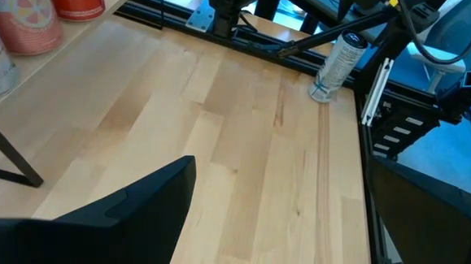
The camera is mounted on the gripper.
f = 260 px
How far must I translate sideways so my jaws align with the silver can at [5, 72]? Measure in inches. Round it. 10 inches to the left
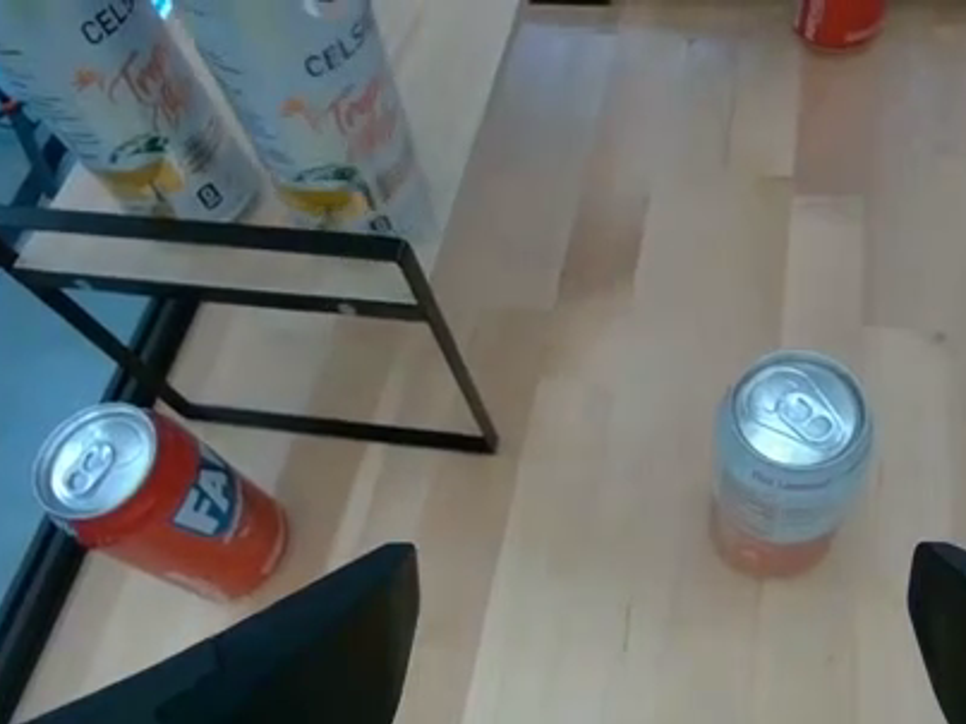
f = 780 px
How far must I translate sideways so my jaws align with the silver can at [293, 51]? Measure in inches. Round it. 4 inches to the left
